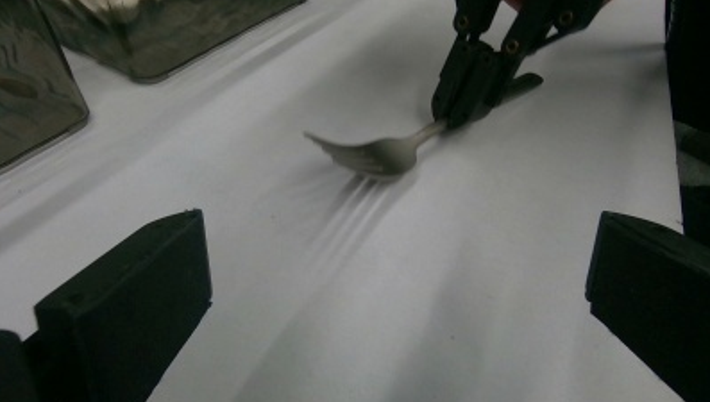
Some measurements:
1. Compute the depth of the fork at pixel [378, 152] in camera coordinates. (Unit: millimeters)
174 mm
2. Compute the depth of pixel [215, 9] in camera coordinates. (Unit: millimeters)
209 mm
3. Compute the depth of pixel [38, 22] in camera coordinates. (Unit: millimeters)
141 mm
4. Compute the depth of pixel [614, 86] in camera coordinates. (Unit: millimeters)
265 mm
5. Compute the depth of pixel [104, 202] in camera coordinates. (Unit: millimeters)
150 mm
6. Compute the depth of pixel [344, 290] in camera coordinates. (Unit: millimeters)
140 mm
